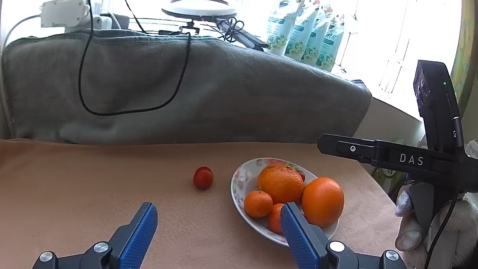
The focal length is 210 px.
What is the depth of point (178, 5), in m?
0.490
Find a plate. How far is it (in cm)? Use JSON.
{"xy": [240, 196], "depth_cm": 28.1}
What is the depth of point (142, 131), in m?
0.312
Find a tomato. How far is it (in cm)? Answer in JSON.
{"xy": [203, 178], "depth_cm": 29.7}
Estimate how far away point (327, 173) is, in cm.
40.3
